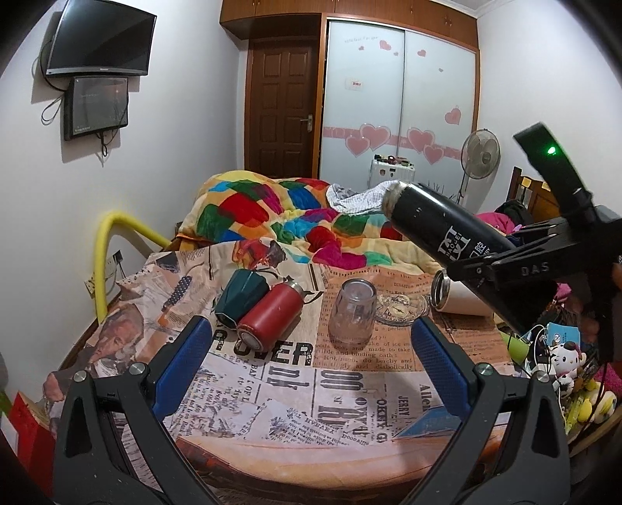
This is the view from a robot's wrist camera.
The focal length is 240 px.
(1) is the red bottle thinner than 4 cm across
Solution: no
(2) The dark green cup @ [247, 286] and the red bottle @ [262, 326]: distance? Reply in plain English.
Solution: 8.1 cm or so.
